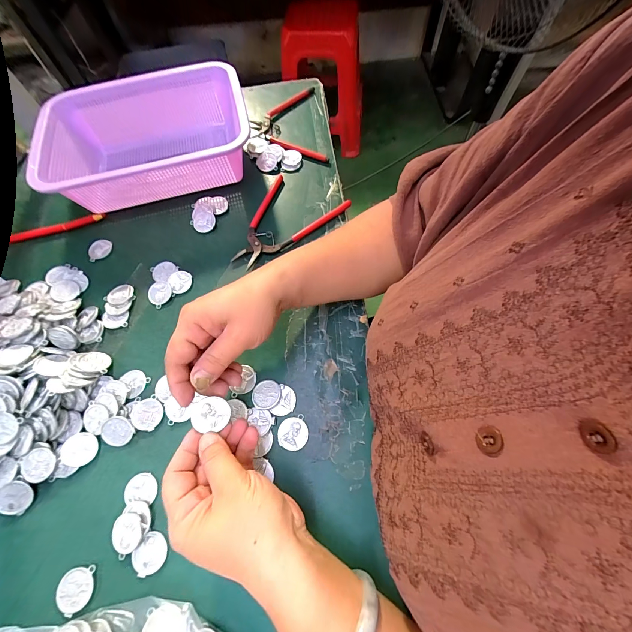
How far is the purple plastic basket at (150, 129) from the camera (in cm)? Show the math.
Opposite edges: (26, 165), (247, 116)
Physical span: about 31.6 cm
Apparent span = sqrt((247 - 26)^2 + (165 - 116)^2) = 226 px
Focal length: about 290 px
Distance = focal length * physical span / apparent span = 290 * 31.6 / 226 = 40.5 cm
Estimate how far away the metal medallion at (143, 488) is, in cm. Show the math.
Opposite edges: (124, 491), (158, 491)
Physical span: about 3.1 cm
Apparent span = 158 - 124 = 34 px
Distance = focal length * physical span / apparent span = 290 * 3.1 / 34 = 26.4 cm
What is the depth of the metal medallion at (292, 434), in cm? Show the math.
Opposite edges: (292, 416), (292, 451)
Physical span: about 3.4 cm
Apparent span = 451 - 416 = 35 px
Distance = focal length * physical span / apparent span = 290 * 3.4 / 35 = 28.2 cm
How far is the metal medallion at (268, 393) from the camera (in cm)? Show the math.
Opposite edges: (266, 379), (266, 409)
Physical span: about 3.0 cm
Apparent span = 409 - 379 = 30 px
Distance = focal length * physical span / apparent span = 290 * 3.0 / 30 = 29.0 cm
